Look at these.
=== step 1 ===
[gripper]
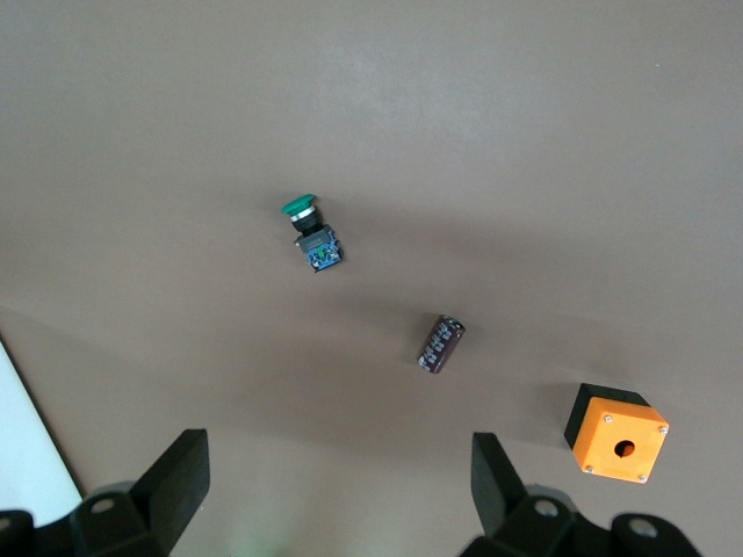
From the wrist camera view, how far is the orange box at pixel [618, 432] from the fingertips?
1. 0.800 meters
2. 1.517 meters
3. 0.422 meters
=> 3
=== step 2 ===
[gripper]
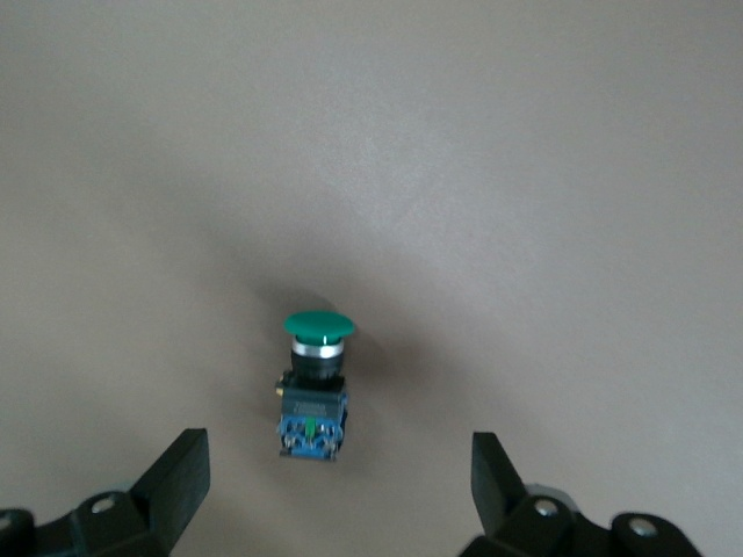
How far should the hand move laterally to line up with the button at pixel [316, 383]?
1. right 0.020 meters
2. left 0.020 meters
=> 2
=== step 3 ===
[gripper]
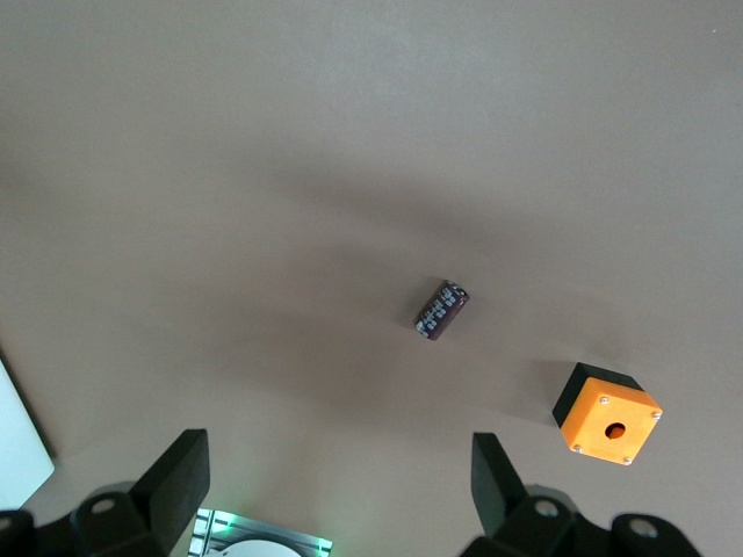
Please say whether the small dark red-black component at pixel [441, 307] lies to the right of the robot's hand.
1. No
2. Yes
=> 2
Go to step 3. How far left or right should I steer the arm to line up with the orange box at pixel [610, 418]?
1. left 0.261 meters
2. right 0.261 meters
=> 2
